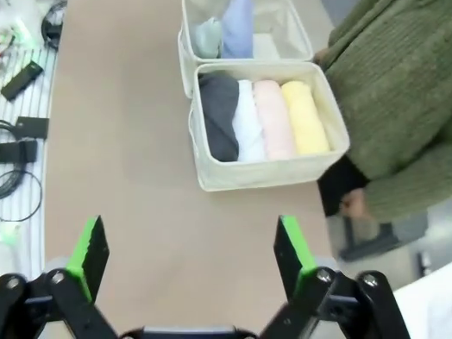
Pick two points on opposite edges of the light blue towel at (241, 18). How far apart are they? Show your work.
True size ≈ 7.0 cm
Endpoints: (222, 18), (252, 18)
Apparent size = 252 − 222 = 30 px
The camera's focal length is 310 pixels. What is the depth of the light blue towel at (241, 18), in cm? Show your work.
Depth = focal length × true size ÷ apparent size = 310 × 7.0 ÷ 30 = 72.3 cm
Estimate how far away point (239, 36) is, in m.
0.69
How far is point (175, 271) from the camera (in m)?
0.57
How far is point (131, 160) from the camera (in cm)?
66.1
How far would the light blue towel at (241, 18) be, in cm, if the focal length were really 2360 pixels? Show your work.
Depth = focal length × true size ÷ apparent size = 2360 × 7.0 ÷ 30 = 550.7 cm
